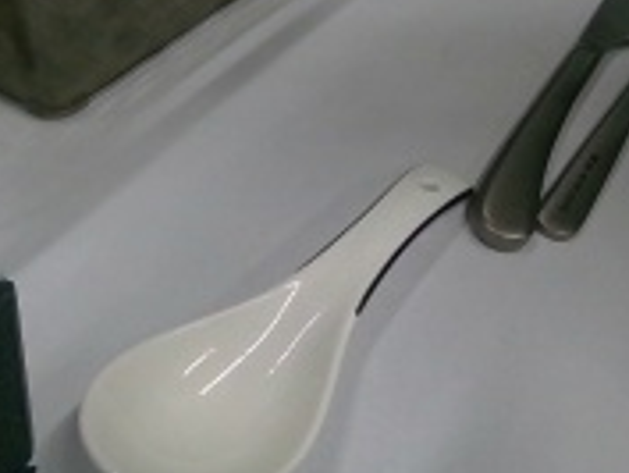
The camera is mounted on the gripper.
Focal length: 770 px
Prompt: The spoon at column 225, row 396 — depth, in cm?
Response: 17.3 cm.

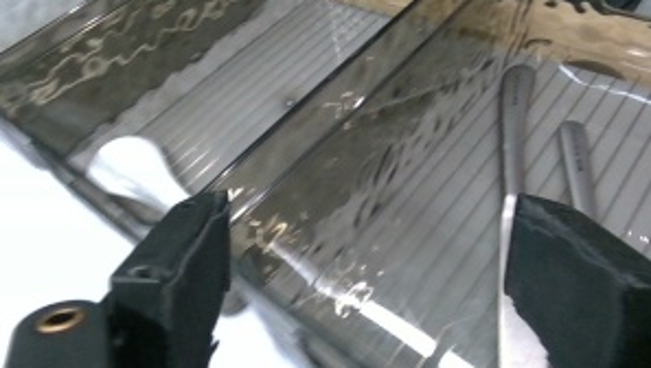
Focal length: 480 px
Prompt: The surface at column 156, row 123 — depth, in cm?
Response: 31.4 cm.

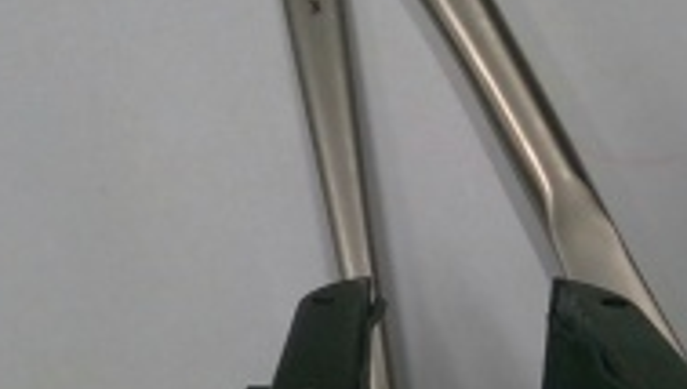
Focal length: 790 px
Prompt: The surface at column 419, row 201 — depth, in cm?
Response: 14.7 cm.

